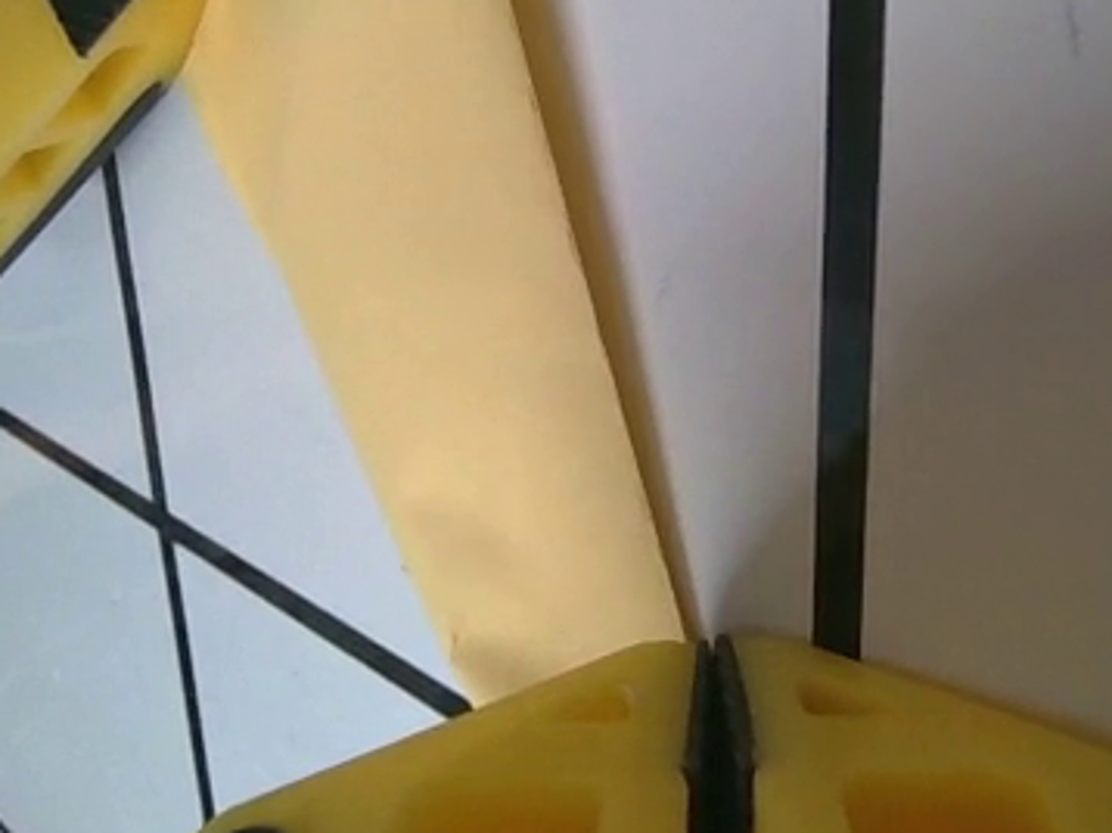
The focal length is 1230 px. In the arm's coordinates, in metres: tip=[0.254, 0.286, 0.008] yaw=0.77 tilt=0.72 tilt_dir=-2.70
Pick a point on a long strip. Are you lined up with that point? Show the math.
Long strip: pixel (405, 138)
Where the gripper would land if lowered straight down: (732, 694)
Offset right in the picture ≈ -0.030 m
Offset up in the picture ≈ 0.041 m
Picture right, in the arm's axes = (cos(yaw), sin(yaw)) = (cos(0.77), sin(0.77)) = (0.718, 0.696)
Picture up, in the arm's axes = (-sin(yaw), cos(yaw)) = (-0.696, 0.718)
Move = offset right × picture right + offset up × picture up = -0.030 × (0.718, 0.696) + 0.041 × (-0.696, 0.718) = (-0.050, 0.009) m
Target = tip + move = (0.254, 0.286) + (-0.050, 0.009) = (0.204, 0.295) m
Length of the move = √((-0.050)² + 0.009²) = 0.051 m
Lined up (within 0.02 m)? 0.051 ≥ 0.02, so no
